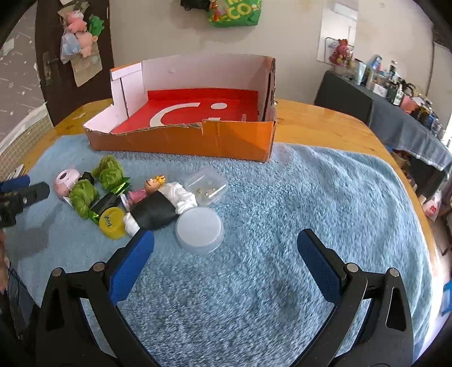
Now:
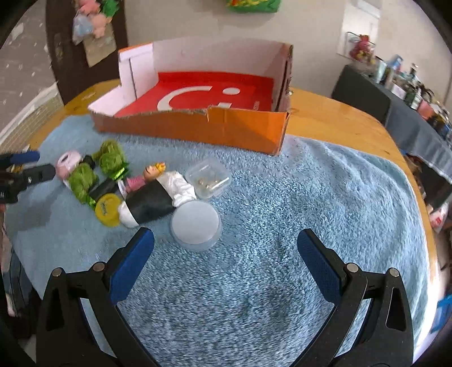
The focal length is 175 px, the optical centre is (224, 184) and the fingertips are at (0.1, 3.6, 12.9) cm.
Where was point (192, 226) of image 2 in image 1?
[196, 231]
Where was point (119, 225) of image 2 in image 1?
[124, 236]
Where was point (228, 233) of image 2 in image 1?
[230, 234]
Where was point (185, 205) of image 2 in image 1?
[188, 212]
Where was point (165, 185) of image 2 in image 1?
[168, 194]
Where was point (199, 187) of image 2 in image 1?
[199, 195]
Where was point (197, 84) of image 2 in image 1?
[186, 101]
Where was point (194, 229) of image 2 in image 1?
[198, 234]
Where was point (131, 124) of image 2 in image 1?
[128, 141]
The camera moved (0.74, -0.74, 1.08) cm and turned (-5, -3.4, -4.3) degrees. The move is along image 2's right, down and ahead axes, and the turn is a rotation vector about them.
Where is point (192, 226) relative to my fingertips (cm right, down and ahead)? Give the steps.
Same point in image 1: (196, 231)
Lens distortion: small
Corrected for the turn = (196, 231) rotated by (5, 3.4, 4.3) degrees = (204, 213)
Parallax in y = 213 - 226 = -13 px
Pixels from centre = 213 - 184 = 29 px
Depth = (focal length * move down - pixels from centre * move ahead) / parallax = (175 * (-0.74) - 29 * 1.08) / (-13) = (-129.5 - 31.32) / (-13) = -160.82 / (-13) = 12.4 cm
Right of the camera ~ -2.4 cm
Down from the camera ~ 3.1 cm
From the fingertips = (right, down, depth) - fingertips = (-2.4, 3.1, 12.4) - (0.1, 3.6, 12.9) = (-2.5, -0.5, -0.5) cm
Between the fingers? maybe
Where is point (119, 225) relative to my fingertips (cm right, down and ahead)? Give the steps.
Same point in image 1: (124, 236)
Lens distortion: too large to triangulate
Depth by eye ~ 11.9 cm
Right of the camera ~ -8.5 cm
Down from the camera ~ 3.3 cm
From the fingertips = (right, down, depth) - fingertips = (-8.5, 3.3, 11.9) - (0.1, 3.6, 12.9) = (-8.6, -0.3, -1.0) cm
Between the fingers? no
